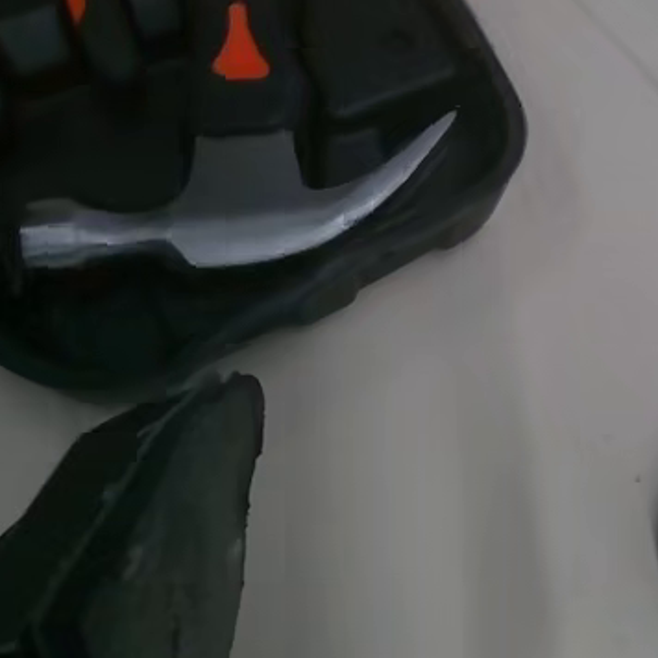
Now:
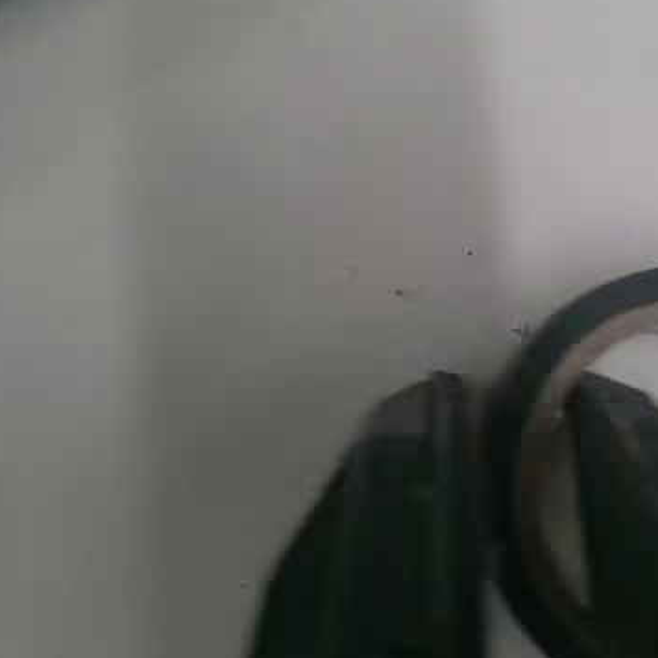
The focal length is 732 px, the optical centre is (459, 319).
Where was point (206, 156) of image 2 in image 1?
[472, 369]
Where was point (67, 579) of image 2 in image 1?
[412, 604]
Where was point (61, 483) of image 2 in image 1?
[406, 548]
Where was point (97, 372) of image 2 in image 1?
[422, 486]
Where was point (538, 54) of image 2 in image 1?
[636, 318]
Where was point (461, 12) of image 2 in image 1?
[595, 296]
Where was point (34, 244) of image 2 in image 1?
[384, 415]
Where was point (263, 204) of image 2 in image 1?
[504, 395]
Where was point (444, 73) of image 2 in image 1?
[590, 327]
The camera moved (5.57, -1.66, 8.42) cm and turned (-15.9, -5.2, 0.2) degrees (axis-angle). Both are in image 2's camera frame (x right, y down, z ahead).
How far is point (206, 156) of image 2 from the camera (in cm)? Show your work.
In image 1: (472, 369)
Lens distortion: small
Without the rotation = (472, 369) rotated by (15.9, 5.2, -0.2) degrees = (540, 163)
Disparity in x = 540 - 206 = 334 px
Pixels from centre = 540 - 459 = 81 px
Depth = (focal length * move right - pixels from centre * move ahead) / disparity = (732 * 5.57 - 81 * 8.42) / 334 = (4077.24 - 682.02) / 334 = 3395.22 / 334 = 10.2 cm
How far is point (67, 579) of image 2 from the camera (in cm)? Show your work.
In image 1: (412, 604)
Lens distortion: small
Without the rotation = (412, 604) rotated by (15.9, 5.2, -0.2) degrees = (480, 388)
Disparity in x = 480 - 67 = 413 px
Pixels from centre = 480 - 459 = 21 px
Depth = (focal length * move right - pixels from centre * move ahead) / disparity = (732 * 5.57 - 21 * 8.42) / 413 = (4077.24 - 176.82) / 413 = 3900.42 / 413 = 9.4 cm
